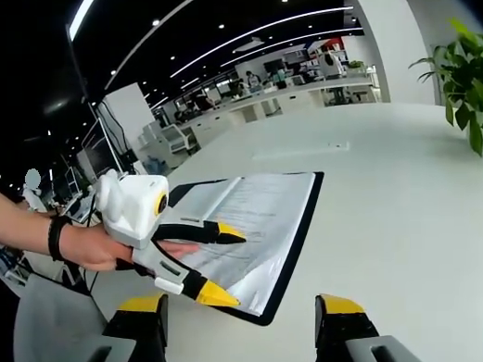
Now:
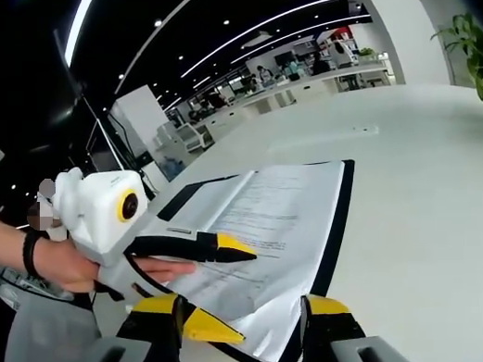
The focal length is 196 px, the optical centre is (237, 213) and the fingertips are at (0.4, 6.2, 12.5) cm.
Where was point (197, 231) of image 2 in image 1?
[203, 220]
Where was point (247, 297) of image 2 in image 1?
[239, 269]
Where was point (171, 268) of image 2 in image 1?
[181, 248]
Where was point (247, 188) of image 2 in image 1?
[235, 191]
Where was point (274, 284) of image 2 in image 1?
[258, 259]
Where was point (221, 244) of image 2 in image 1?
[221, 231]
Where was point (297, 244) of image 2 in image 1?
[274, 234]
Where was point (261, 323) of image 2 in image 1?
[250, 286]
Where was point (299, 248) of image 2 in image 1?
[276, 236]
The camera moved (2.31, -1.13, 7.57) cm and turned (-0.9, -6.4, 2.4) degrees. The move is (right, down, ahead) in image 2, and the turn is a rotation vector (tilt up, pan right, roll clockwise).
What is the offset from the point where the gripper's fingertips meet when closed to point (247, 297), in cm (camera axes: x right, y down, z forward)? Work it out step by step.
Same point in image 1: (239, 269)
Lens distortion: too large to triangulate
Depth by eye ≈ 17.7 cm
Right of the camera ≈ 1.0 cm
Down from the camera ≈ 8.2 cm
Offset = (right, down, depth) - fingertips = (1.0, 8.2, 17.7) - (0.4, 6.2, 12.5) = (0.6, 2.0, 5.2) cm
Would closing now pinch that exact spot? no
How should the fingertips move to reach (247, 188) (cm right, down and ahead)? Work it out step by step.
Same point in image 1: (235, 191)
Lens distortion: small
With the camera's turn undone = (235, 191) rotated by (0.9, 6.4, -2.4) degrees = (256, 187)
Disparity in x = 256 - 247 = 9 px, too small to triangulate
Depth by eye ≈ 35.4 cm
Right of the camera = (x - centre x) * depth / focal length = (247 - 237) * 35.4 / 196 = 1.8 cm
Down from the camera = (y - centre y) * depth / focal length = (188 - 213) * 35.4 / 196 = -4.5 cm
Offset = (right, down, depth) - fingertips = (1.8, -4.5, 35.4) - (0.4, 6.2, 12.5) = (1.4, -10.7, 22.9) cm
Would closing now pinch that exact spot? no
